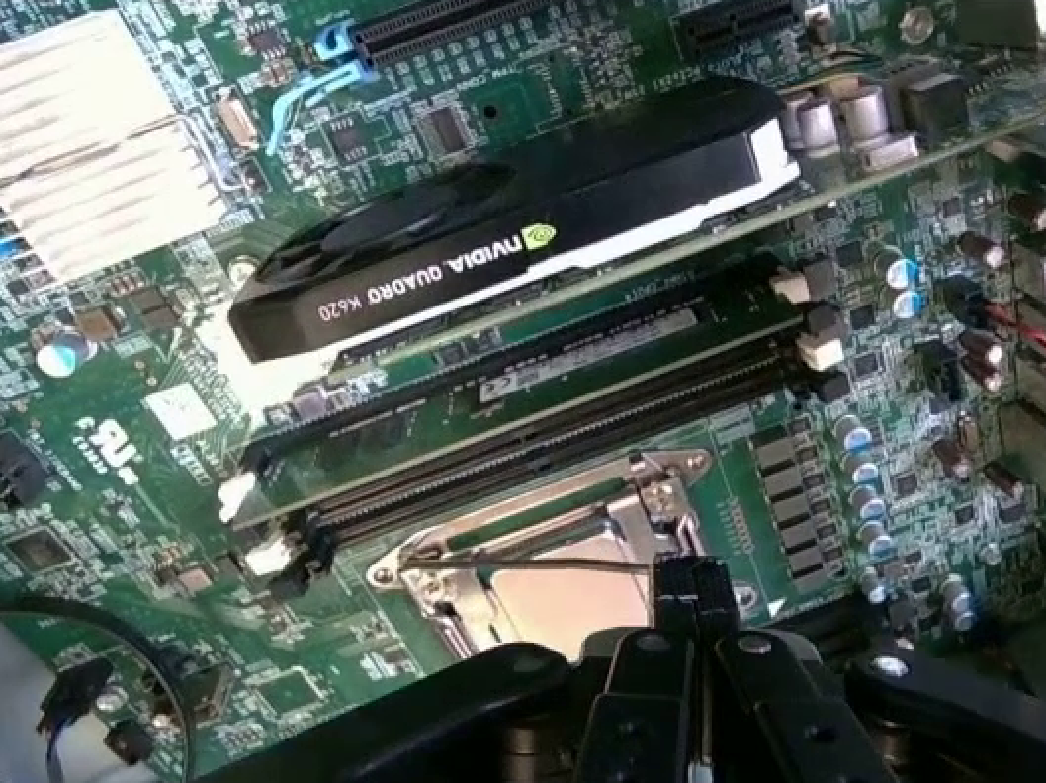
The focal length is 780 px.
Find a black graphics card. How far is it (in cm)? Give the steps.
Location: (621, 182)
Endpoints: (235, 330), (775, 121)
Size in pixels = sqrt((775 - 235)^2 + (330 - 121)^2) = 579 px
Real size: about 8.6 cm
Distance = focal length * real size / size in pixels = 780 * 8.6 / 579 = 11.6 cm
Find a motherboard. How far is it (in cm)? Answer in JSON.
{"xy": [244, 54], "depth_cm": 15.8}
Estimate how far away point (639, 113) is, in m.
0.150
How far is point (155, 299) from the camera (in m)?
0.176
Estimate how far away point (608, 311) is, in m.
0.195
